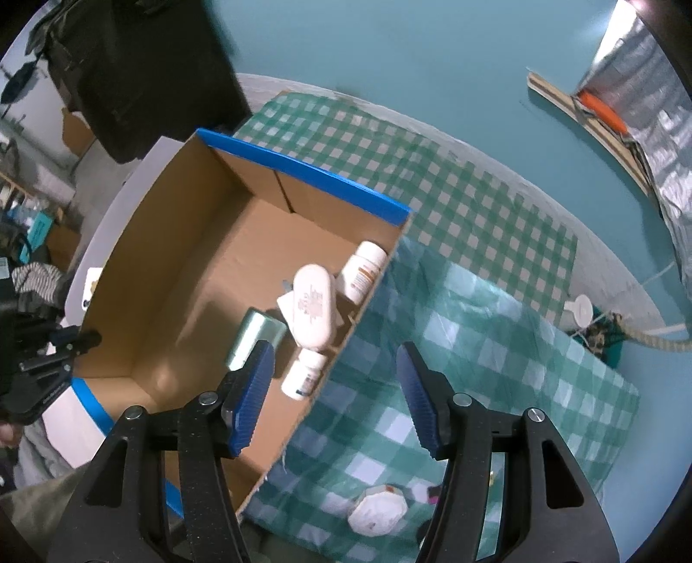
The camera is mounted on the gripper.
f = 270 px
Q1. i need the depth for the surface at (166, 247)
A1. 25.2 cm

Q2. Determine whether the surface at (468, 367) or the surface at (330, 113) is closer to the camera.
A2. the surface at (468, 367)

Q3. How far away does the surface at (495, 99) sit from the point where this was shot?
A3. 43.5 cm

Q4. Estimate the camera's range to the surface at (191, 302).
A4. 27.9 cm

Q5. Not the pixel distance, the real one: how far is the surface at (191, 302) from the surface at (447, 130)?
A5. 75.0 cm

